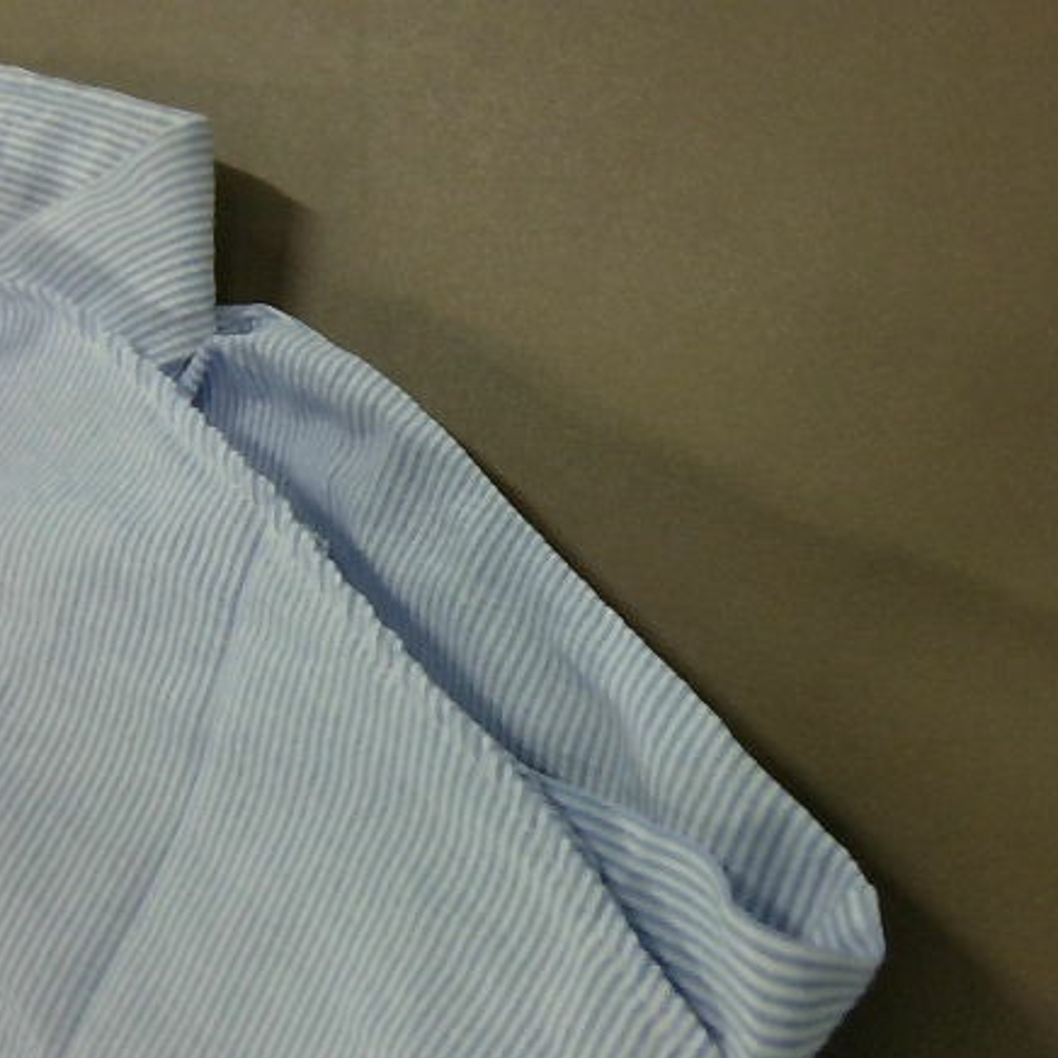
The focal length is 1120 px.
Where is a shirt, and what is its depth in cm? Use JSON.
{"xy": [304, 835], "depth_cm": 20.1}
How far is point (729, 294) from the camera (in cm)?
20.7
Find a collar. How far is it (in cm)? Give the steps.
Location: (83, 183)
Endpoints: (5, 283), (66, 81)
Span in the image = sqrt((66 - 5)^2 + (283 - 81)^2) = 211 px
True span: about 5.0 cm
Depth = focal length * true span / span in the image = 1120 * 5.0 / 211 = 26.5 cm
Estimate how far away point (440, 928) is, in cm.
18.3
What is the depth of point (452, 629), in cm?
21.0
